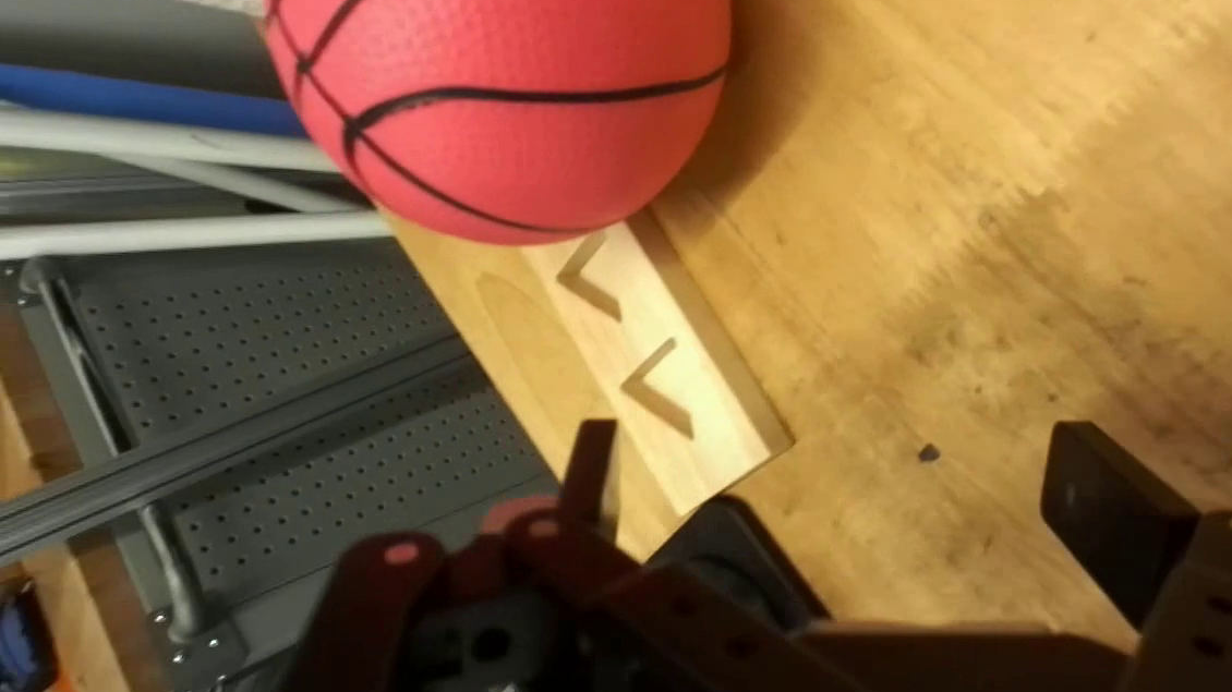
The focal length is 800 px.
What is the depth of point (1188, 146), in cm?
17.0
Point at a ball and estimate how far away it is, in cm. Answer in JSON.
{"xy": [498, 67], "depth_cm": 16.8}
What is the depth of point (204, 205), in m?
1.086
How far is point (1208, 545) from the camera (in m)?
0.110
